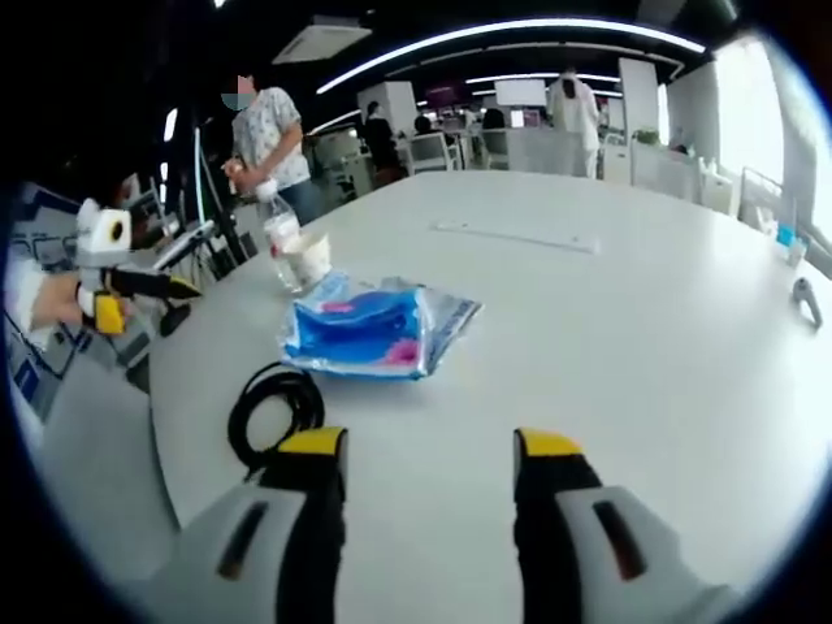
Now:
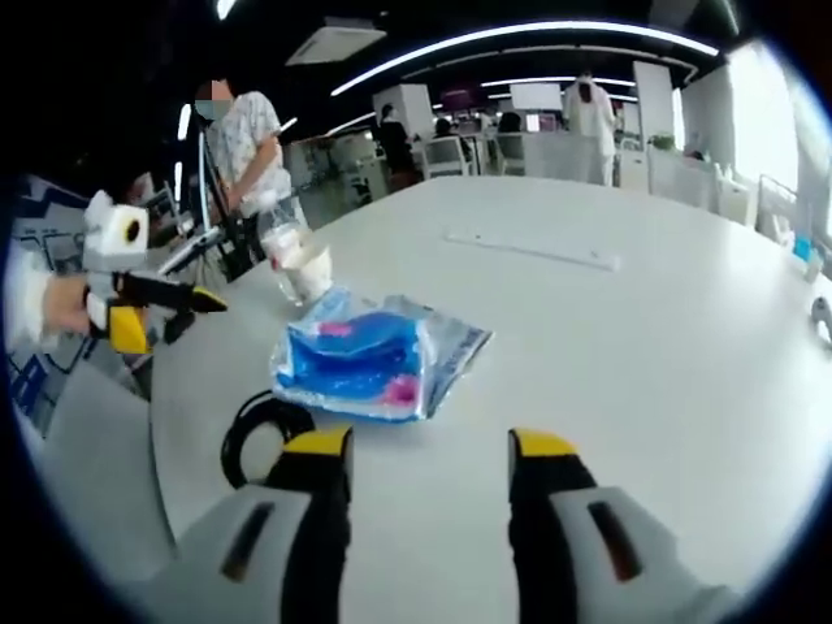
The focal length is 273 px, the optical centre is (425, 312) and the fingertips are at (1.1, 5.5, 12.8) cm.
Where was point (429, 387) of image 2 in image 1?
[429, 348]
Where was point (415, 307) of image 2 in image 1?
[410, 286]
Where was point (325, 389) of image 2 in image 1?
[331, 355]
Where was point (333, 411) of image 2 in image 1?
[340, 374]
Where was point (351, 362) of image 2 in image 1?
[355, 330]
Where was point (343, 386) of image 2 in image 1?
[348, 352]
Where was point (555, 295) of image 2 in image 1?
[539, 274]
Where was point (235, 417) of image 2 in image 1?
[241, 394]
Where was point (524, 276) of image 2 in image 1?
[510, 258]
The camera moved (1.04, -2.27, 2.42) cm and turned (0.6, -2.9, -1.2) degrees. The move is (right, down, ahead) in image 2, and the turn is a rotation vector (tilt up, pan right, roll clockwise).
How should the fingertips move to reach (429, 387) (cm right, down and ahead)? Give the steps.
Same point in image 1: (429, 348)
Lens distortion: small
Without the rotation = (429, 348) rotated by (-0.6, 2.9, 1.2) degrees = (442, 351)
Shift in y = 351 - 387 = -36 px
Pixels from centre = 351 - 312 = 39 px
Depth = (focal length · move down - pixels from centre · move ahead) / shift = (273 · (-2.27) - 39 · 2.42) / (-36) = (-619.71 - 94.38) / (-36) = -714.09 / (-36) = 19.8 cm
Right of the camera ≈ 0.3 cm
Down from the camera ≈ 5.6 cm
Offset = (right, down, depth) - fingertips = (0.3, 5.6, 19.8) - (1.1, 5.5, 12.8) = (-0.8, 0.1, 7.0) cm
Would the fingertips close on that exact spot? no
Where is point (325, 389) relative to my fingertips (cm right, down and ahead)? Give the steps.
Same point in image 1: (331, 355)
Lens distortion: too large to triangulate
Estimated depth ≈ 19.9 cm
Right of the camera ≈ -7.9 cm
Down from the camera ≈ 6.1 cm
Offset = (right, down, depth) - fingertips = (-7.9, 6.1, 19.9) - (1.1, 5.5, 12.8) = (-9.0, 0.6, 7.1) cm
Would the fingertips close on that exact spot? no
